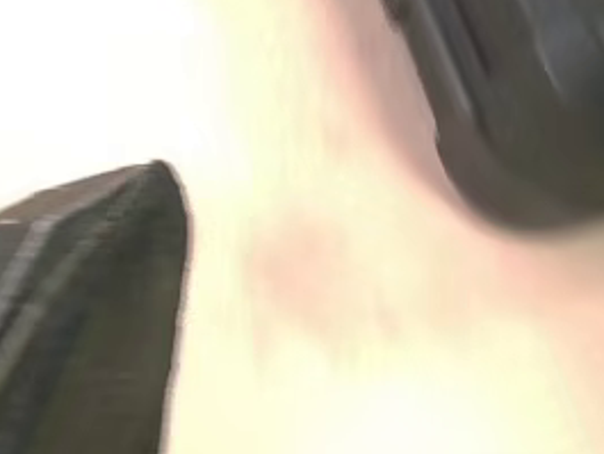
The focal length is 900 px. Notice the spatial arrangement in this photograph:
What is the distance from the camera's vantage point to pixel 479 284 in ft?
0.650

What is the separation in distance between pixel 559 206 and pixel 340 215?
0.047 meters

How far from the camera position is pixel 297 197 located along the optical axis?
191mm

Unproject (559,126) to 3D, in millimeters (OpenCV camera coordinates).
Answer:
(50, -20, 172)

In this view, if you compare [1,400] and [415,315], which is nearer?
[1,400]

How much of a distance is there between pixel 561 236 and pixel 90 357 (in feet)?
0.516

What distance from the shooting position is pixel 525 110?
0.578 feet

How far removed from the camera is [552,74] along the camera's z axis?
0.553 feet

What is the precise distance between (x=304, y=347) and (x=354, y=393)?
0.013 meters

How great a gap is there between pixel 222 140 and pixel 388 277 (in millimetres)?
45

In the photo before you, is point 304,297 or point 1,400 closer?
point 1,400

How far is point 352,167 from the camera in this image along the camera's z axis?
19.8cm

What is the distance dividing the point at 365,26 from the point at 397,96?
0.062 feet

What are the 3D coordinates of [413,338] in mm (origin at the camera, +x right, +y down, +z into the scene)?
(24, 23, 189)

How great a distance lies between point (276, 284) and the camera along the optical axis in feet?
0.605

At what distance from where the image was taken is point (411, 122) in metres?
0.206

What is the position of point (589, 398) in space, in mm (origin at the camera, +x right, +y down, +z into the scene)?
(63, 38, 197)

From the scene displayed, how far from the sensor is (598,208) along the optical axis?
7.46 inches

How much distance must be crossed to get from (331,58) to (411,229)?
0.043m

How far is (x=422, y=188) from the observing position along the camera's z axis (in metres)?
0.201
